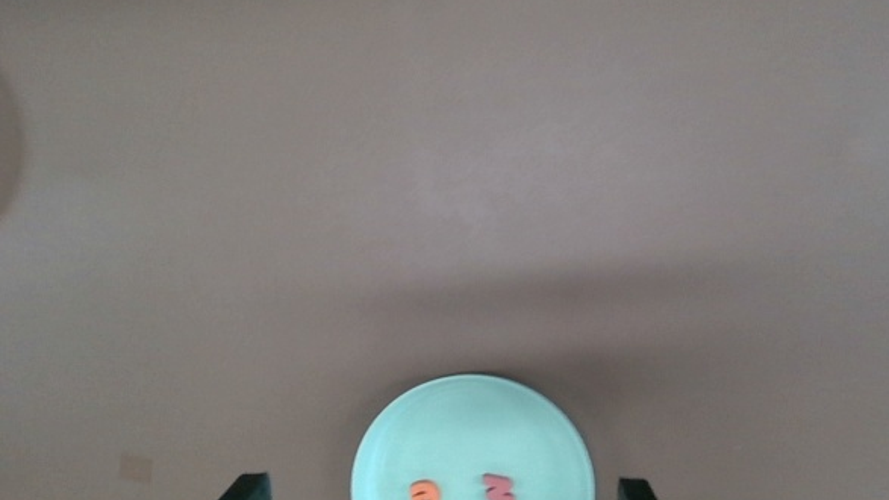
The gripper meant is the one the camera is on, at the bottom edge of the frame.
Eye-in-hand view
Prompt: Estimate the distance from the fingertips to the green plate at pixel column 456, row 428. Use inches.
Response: approx 13.3 in

